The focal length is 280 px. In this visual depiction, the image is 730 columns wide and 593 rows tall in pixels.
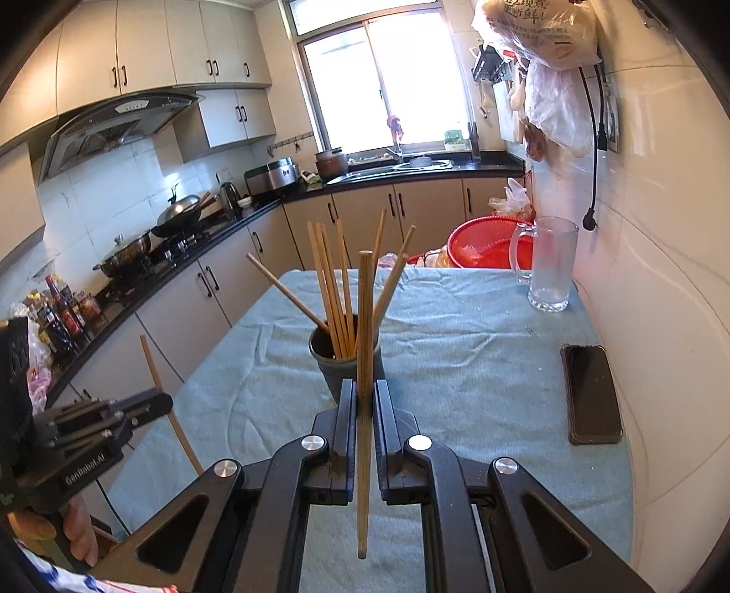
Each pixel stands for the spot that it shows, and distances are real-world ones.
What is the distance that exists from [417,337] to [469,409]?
0.155m

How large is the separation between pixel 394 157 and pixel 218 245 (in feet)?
3.962

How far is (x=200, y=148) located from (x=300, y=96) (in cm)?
86.8

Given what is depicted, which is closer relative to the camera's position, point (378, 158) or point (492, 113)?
point (492, 113)

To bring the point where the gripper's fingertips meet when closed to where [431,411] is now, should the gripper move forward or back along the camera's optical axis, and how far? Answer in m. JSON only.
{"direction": "forward", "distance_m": 0.194}

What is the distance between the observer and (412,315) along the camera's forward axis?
481 millimetres

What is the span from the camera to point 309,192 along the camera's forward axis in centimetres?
153.8

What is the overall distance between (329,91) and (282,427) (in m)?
2.246

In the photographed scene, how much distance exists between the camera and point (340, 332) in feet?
1.091

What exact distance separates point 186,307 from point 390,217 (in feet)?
3.733

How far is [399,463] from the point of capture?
7.4 cm

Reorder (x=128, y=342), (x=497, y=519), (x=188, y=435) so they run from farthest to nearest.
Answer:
(x=128, y=342) > (x=188, y=435) > (x=497, y=519)

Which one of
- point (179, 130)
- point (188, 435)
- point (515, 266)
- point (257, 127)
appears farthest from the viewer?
point (257, 127)

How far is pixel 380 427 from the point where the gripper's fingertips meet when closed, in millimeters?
40

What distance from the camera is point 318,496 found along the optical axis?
0.214 feet

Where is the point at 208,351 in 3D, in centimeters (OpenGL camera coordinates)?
(-70.6, -16.6, -116.4)

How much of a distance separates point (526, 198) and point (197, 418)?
4.281 ft

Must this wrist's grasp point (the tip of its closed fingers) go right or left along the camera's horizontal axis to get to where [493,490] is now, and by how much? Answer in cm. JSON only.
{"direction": "right", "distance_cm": 3.6}

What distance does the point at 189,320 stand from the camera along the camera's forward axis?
1.060 metres

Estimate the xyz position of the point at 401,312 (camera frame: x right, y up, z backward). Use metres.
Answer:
(0.074, 0.005, -0.496)

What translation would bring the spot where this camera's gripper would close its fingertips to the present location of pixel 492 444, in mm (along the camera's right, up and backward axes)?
(148, -108, -135)

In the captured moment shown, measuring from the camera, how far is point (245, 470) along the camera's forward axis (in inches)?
2.68

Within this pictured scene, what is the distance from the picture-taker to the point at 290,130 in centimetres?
178.7

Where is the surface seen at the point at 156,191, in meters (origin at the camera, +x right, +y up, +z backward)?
(-1.236, 0.753, -1.242)

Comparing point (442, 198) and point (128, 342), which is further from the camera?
point (442, 198)

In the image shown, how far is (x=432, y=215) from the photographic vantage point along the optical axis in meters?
1.393

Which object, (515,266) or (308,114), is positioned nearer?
(515,266)
